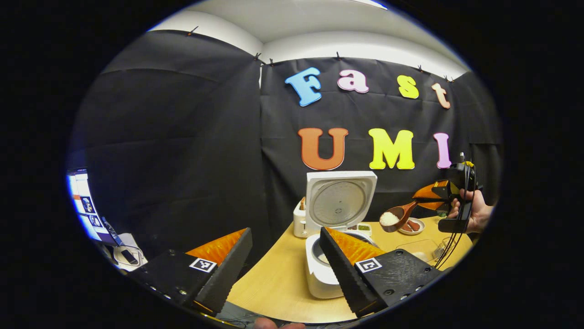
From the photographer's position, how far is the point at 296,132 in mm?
905

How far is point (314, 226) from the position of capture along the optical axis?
0.452 meters

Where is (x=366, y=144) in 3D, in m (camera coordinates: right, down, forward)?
(0.459, -0.150, 0.802)

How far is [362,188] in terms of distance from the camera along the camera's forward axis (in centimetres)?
40.6

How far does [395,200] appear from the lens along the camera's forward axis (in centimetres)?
75.2

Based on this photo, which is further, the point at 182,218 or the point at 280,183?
the point at 280,183

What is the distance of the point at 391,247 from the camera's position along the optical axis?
16.73 inches

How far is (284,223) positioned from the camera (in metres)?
0.987

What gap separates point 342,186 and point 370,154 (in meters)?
0.537

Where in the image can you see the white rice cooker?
[319, 272]

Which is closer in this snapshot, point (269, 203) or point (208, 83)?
point (208, 83)

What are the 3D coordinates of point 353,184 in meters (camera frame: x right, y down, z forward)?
(0.184, 0.061, 0.402)

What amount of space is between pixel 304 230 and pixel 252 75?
1121 mm

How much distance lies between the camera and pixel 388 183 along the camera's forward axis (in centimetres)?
76.5

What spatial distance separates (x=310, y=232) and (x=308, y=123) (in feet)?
2.328

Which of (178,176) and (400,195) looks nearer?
(178,176)

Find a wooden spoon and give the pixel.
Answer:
[396,217]

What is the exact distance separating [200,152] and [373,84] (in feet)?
3.724

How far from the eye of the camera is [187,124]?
0.501 m
